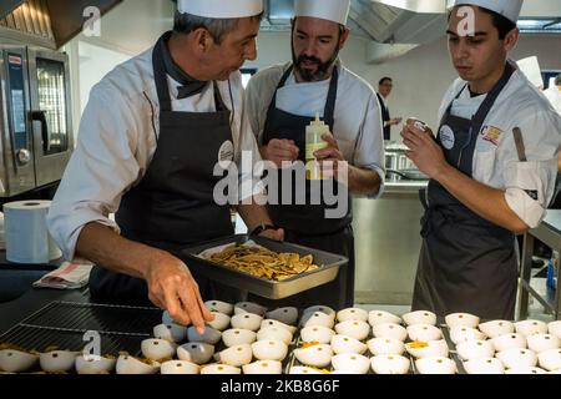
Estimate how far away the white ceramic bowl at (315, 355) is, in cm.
115.6
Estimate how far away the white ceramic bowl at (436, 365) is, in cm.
112.1
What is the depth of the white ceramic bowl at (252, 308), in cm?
140.7
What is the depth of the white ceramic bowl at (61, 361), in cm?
108.5
